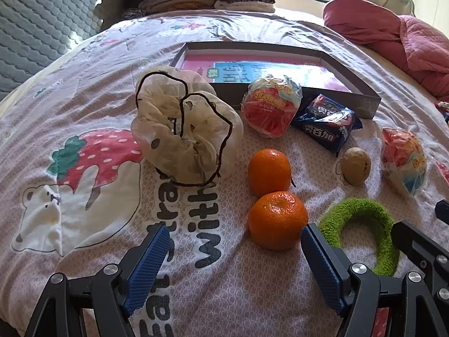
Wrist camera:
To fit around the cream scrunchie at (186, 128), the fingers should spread 3.0in.
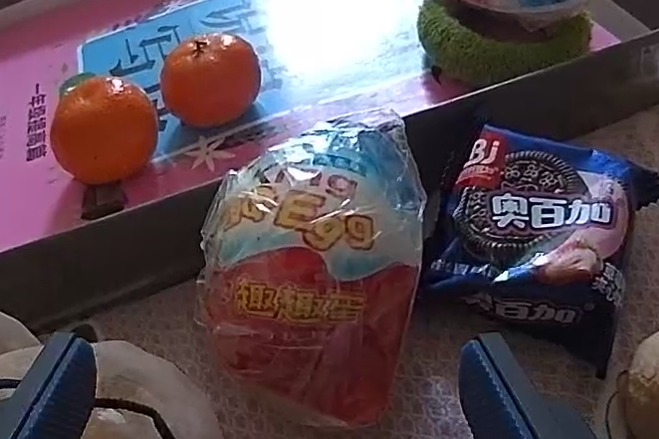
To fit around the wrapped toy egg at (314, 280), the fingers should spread 2.0in.
